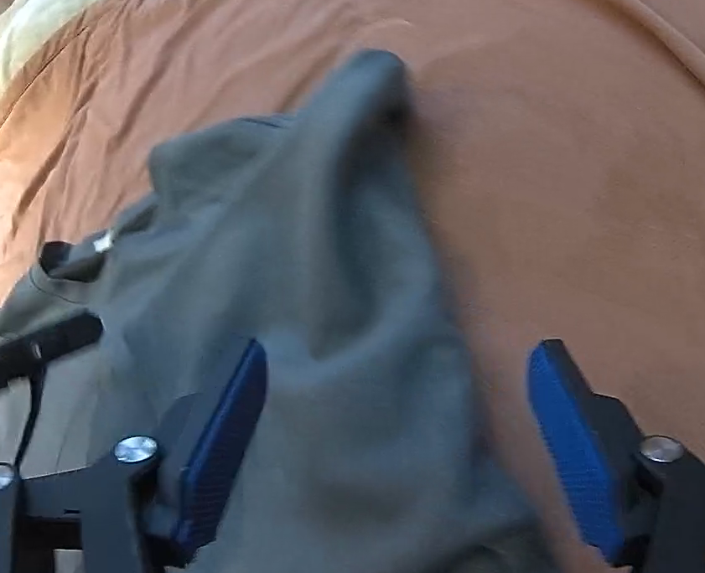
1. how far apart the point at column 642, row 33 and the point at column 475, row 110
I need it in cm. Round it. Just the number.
8
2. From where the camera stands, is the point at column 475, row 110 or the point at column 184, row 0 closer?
point at column 475, row 110
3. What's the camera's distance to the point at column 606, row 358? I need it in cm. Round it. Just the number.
15
